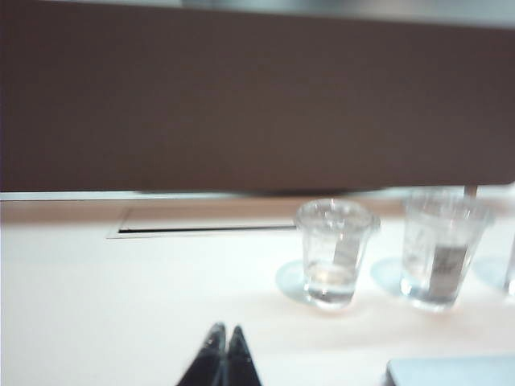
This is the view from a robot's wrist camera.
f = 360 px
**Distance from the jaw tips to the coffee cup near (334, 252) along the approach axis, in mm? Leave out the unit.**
261

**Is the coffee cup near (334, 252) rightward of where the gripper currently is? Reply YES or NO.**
YES

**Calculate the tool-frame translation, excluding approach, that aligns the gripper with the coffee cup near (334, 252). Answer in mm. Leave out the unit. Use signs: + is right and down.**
85, 174

